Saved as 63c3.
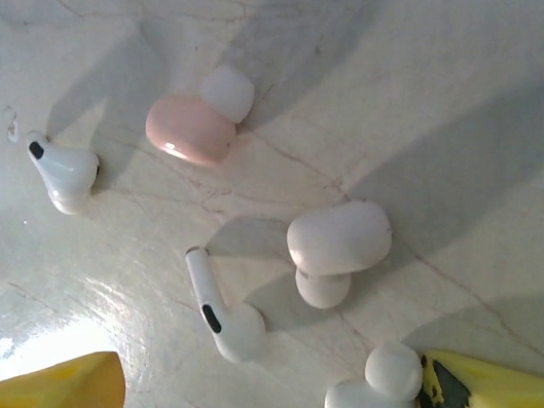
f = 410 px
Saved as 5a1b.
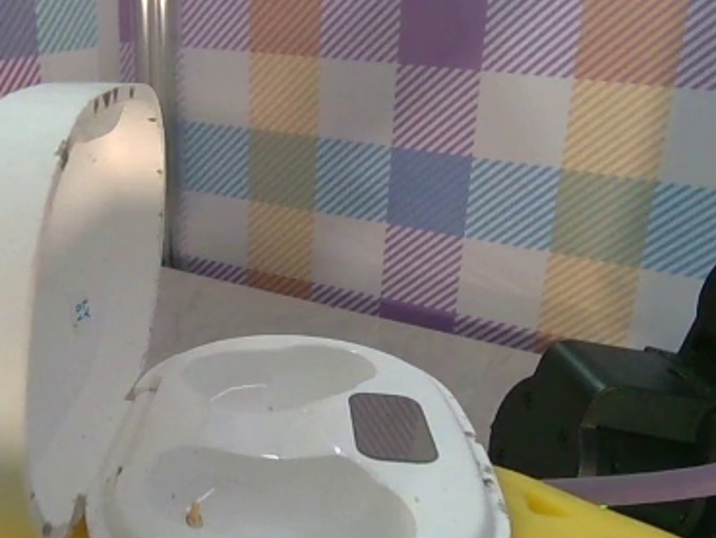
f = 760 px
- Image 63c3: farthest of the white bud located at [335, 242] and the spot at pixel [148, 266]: the spot at pixel [148, 266]
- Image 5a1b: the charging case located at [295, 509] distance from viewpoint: 0.067 m
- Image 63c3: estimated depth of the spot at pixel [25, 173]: 0.144 m
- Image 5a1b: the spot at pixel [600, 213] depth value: 0.766 m
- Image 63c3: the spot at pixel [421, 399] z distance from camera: 0.090 m
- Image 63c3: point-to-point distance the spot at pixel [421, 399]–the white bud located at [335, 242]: 0.044 m
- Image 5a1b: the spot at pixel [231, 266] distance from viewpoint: 0.953 m
